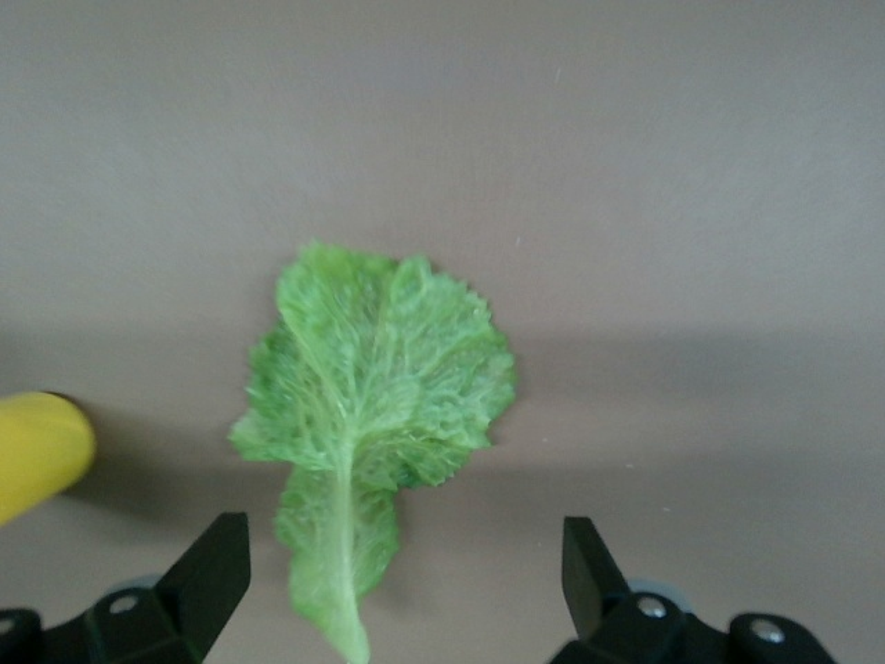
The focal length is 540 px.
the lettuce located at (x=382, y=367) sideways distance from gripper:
Left by 1.5 centimetres.
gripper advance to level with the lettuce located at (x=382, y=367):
6.8 centimetres.
